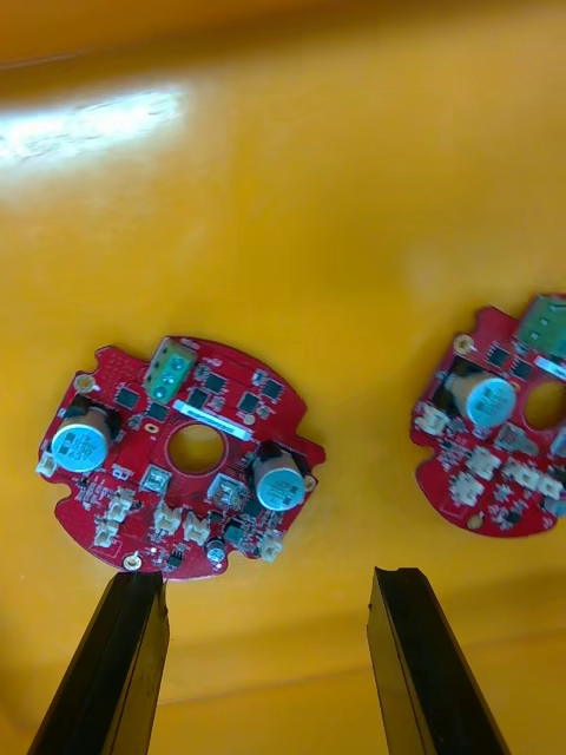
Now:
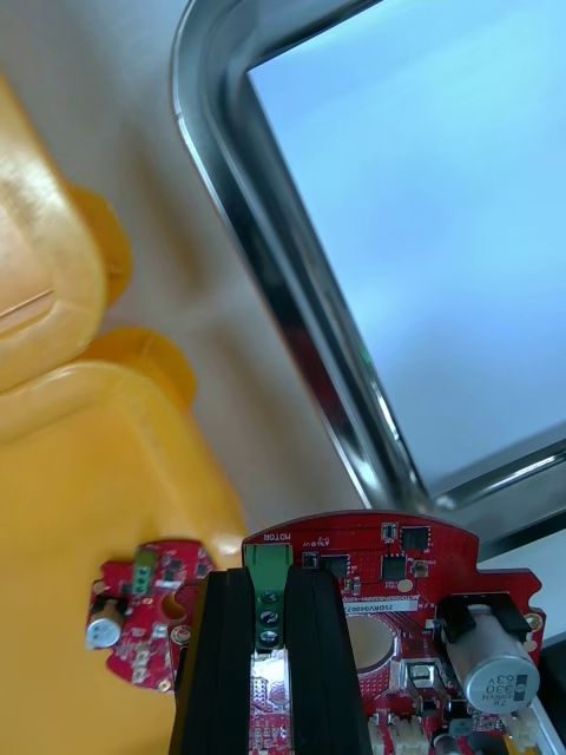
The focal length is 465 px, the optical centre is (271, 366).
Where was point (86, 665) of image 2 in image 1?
[349, 478]
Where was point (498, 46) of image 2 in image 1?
out of view
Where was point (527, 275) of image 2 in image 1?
out of view
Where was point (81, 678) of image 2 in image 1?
[332, 497]
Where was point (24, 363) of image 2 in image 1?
out of view
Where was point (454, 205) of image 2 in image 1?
out of view
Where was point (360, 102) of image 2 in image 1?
out of view
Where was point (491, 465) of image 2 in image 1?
out of view
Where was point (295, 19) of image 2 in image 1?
out of view
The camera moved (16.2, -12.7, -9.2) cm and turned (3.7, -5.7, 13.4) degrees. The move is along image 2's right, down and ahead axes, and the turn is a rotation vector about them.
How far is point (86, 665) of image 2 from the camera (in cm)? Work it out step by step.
In image 1: (349, 478)
Lens distortion: too large to triangulate
Depth ~ 26.1 cm
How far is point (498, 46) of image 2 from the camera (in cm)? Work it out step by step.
In image 1: out of view, so can't triangulate
Depth ~ 17.1 cm
